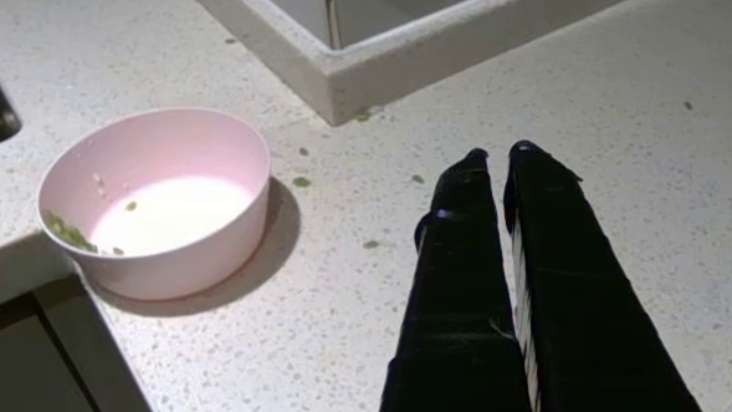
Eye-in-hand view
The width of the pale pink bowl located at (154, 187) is 4.8 inches.
